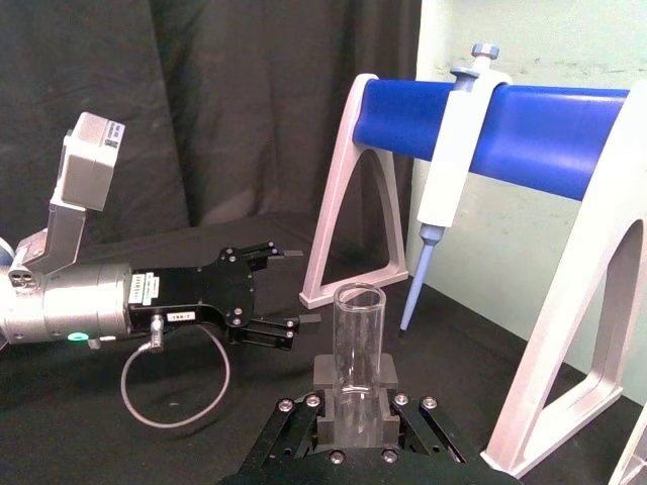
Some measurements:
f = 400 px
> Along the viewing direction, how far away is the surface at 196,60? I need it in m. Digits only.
0.641
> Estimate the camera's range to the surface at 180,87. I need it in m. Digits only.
0.642
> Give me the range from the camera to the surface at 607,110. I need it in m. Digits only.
0.240
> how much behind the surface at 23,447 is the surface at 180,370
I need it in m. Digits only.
0.073
